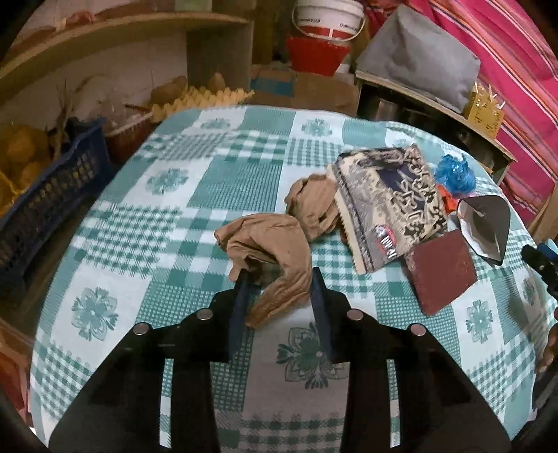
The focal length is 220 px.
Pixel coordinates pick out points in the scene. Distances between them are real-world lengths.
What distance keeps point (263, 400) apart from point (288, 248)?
87 mm

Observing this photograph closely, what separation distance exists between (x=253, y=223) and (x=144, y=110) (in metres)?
0.439

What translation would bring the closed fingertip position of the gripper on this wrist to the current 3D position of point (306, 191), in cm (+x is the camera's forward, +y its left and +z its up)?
(1.4, -1.9, 5.6)

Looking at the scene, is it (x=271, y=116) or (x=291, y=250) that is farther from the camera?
(x=271, y=116)

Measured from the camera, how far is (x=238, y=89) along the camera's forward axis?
0.611m

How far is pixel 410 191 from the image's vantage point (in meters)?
0.155

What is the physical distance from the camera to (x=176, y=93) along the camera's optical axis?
1.687 ft

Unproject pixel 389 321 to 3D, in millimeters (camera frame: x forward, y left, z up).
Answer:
(122, -76, -68)

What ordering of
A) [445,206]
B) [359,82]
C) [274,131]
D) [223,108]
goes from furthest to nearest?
[359,82] → [223,108] → [274,131] → [445,206]

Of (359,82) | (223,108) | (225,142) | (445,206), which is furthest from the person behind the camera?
(359,82)

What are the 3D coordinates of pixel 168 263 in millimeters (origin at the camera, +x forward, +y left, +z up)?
(141, 81, -30)

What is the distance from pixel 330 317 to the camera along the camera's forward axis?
0.075 m

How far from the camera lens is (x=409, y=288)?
0.457 ft

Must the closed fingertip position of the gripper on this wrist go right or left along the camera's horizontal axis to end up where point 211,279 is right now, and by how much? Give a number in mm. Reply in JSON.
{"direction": "left", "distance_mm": 45}

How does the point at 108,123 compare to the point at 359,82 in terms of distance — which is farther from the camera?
the point at 359,82

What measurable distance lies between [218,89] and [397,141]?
55.7cm

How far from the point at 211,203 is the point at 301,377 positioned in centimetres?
15.4

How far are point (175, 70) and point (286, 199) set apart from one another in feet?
2.455

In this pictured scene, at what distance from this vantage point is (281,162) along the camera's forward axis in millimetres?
237

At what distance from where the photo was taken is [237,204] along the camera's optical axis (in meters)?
0.187

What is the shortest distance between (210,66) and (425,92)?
2.637 feet

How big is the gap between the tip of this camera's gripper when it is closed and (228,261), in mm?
40

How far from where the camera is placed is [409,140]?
32.8 cm

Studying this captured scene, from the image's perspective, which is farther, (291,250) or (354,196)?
(354,196)

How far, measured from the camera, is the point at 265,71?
57.6 cm

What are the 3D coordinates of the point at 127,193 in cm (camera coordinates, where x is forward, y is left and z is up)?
(18.7, 16.2, 3.1)

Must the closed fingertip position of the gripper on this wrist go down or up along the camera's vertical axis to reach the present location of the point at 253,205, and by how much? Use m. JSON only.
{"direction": "up", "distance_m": 0.050}
